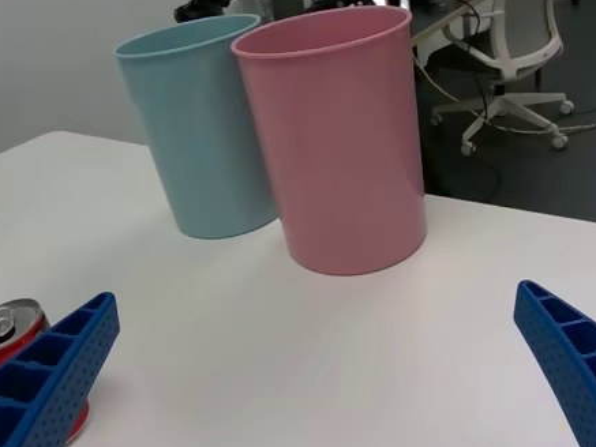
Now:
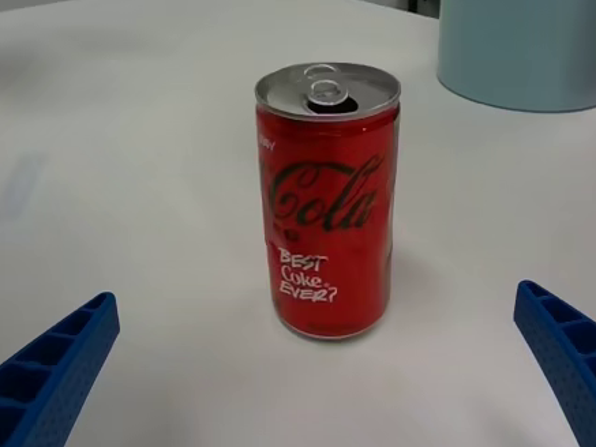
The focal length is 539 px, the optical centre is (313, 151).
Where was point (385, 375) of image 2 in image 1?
out of view
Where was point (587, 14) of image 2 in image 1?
[234, 173]
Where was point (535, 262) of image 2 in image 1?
[183, 362]
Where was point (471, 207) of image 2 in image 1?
[160, 332]
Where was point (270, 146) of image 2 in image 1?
out of view
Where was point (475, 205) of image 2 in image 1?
[163, 329]
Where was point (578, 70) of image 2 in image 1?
[246, 205]
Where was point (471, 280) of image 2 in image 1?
[143, 386]
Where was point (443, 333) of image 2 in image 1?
[116, 426]
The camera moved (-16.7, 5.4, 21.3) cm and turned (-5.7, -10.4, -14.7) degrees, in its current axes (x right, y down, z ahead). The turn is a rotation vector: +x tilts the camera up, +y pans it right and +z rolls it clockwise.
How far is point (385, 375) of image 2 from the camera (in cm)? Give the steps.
In image 1: out of view, so can't triangulate
Estimated depth ≈ 20.2 cm
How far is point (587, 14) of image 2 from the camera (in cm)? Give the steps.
In image 1: (234, 173)
Lens distortion: small
With the camera's turn undone = (234, 173) rotated by (5.7, 10.4, 14.7) degrees = (335, 112)
Shift in x = 335 − 587 = -252 px
Pixels from centre = 335 − 313 = 22 px
Depth = (focal length × move right − pixels from centre × move ahead) ÷ shift = (539 × (-16.7) − 22 × 21.3) ÷ (-252) = (-9001.3 − 468.6) ÷ (-252) = -9469.9 ÷ (-252) = 37.6 cm
